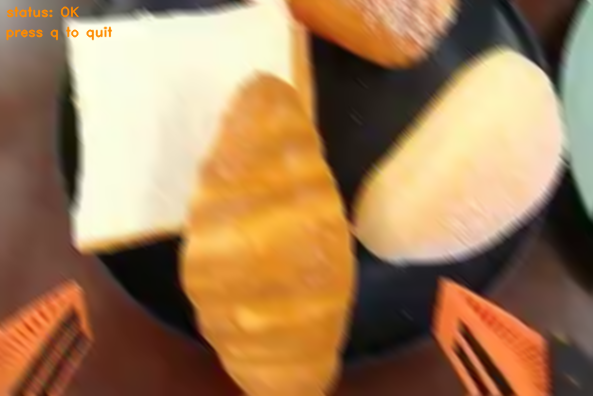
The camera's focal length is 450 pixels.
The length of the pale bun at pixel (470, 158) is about 10 cm.
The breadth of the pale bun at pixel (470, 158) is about 6 cm.
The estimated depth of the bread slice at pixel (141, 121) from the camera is 21 cm.
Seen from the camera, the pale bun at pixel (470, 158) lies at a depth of 19 cm.
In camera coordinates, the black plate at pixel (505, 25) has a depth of 25 cm.
